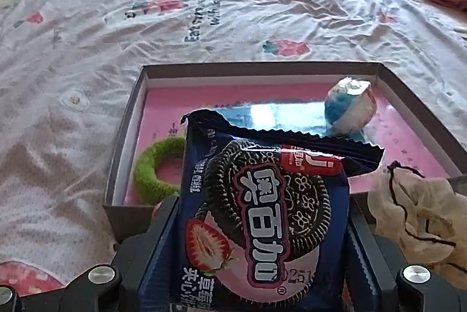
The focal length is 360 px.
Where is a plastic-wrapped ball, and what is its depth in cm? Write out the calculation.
Position in the image: (348, 104)
Opposite edges: (324, 106), (376, 106)
Size in pixels = 376 - 324 = 52 px
True size ≈ 5.1 cm
Distance from the camera = focal length × true size / size in pixels = 360 × 5.1 / 52 = 35.3 cm
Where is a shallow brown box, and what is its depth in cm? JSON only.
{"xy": [127, 220], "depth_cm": 22.6}
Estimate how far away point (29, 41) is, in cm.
48.2
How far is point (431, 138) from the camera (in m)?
0.344
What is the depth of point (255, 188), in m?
0.105
